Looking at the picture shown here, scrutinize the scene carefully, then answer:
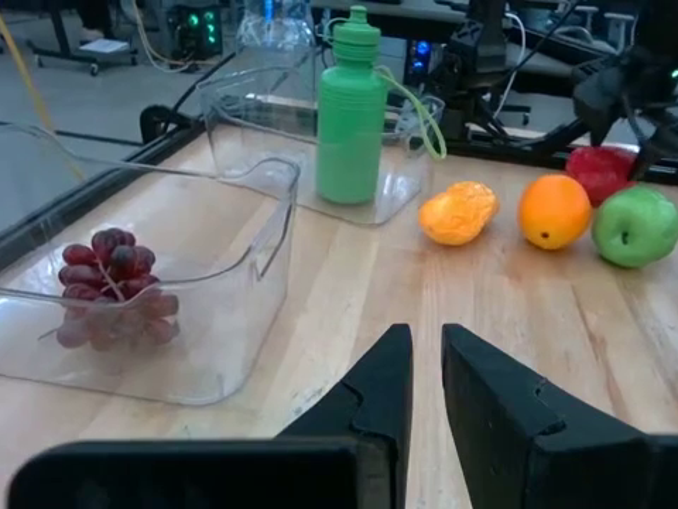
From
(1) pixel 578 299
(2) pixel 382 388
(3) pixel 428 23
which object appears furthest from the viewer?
(3) pixel 428 23

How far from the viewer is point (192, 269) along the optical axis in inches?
16.37

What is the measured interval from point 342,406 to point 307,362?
0.880ft

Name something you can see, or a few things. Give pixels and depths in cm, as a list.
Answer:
- green apple (636,228): 40.3 cm
- pepper (603,170): 51.8 cm

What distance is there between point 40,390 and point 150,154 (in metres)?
0.353

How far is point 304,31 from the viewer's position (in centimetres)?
45.6

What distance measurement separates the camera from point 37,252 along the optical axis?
425 mm

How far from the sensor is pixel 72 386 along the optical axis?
0.307 meters

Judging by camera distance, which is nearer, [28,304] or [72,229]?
[28,304]

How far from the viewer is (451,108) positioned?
66.3cm

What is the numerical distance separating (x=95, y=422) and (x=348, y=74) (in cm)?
35.4

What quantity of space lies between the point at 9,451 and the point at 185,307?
0.436 ft

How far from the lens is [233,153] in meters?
0.520

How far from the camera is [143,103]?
3248mm

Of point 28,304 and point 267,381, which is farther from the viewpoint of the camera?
point 267,381

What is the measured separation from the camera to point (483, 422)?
74mm

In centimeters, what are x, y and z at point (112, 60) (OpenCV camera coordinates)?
(-178.0, -153.7, 379.7)

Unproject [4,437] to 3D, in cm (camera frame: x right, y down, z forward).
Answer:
(-18.9, 10.5, 27.7)
